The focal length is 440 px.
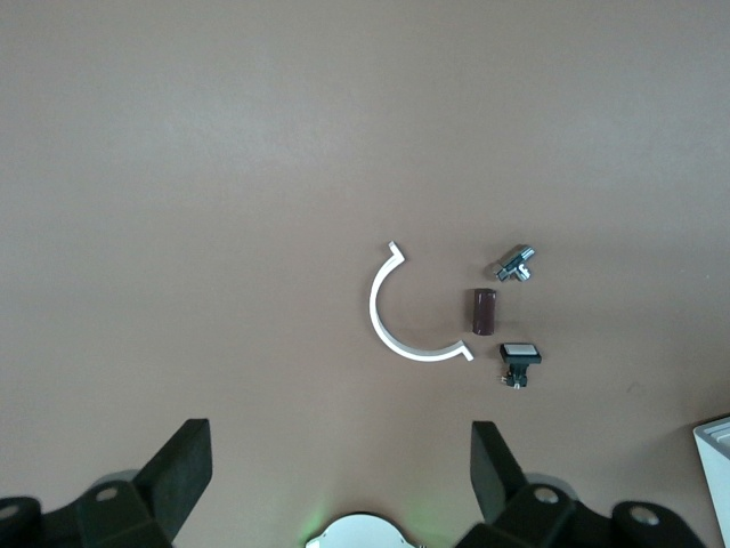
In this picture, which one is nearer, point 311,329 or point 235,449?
point 311,329

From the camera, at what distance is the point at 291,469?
69.7 centimetres

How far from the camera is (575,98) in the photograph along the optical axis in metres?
0.563

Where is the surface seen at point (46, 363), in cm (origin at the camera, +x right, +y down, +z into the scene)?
(-49.5, 13.0, 67.3)

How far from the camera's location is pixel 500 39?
551 mm

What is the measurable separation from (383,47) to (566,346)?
0.480 meters

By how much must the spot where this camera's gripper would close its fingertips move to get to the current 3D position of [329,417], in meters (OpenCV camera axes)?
(-0.050, 0.149, 0.510)

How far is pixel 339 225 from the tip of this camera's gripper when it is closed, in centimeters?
46.7

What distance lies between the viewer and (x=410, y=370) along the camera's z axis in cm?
65.1

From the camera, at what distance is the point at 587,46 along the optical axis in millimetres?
549

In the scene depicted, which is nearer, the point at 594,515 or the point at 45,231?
the point at 594,515

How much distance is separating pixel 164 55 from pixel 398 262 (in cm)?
40.8

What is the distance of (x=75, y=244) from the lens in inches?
24.83

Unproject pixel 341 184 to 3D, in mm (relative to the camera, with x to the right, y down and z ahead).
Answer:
(-36, -128, 598)

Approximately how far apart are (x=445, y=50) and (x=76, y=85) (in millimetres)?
488

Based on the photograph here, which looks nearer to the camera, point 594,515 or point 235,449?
point 594,515

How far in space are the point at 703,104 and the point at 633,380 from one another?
384 millimetres

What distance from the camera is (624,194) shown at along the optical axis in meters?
0.587

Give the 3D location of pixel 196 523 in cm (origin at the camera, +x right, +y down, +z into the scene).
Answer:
(-28.5, 40.5, 72.7)

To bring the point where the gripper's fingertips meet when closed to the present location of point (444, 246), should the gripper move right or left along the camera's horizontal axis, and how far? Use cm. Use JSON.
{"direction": "right", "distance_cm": 11.5}

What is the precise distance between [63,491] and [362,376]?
1.765 feet

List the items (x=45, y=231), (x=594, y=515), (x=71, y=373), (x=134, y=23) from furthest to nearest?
(x=71, y=373) > (x=45, y=231) > (x=134, y=23) > (x=594, y=515)

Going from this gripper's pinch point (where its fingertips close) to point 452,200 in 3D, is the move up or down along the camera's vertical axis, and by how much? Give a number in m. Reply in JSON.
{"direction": "up", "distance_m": 0.168}

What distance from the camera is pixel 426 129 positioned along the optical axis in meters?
0.578

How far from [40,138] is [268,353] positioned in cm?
43.1

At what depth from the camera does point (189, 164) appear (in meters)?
0.600

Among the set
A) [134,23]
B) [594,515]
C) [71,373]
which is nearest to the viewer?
[594,515]
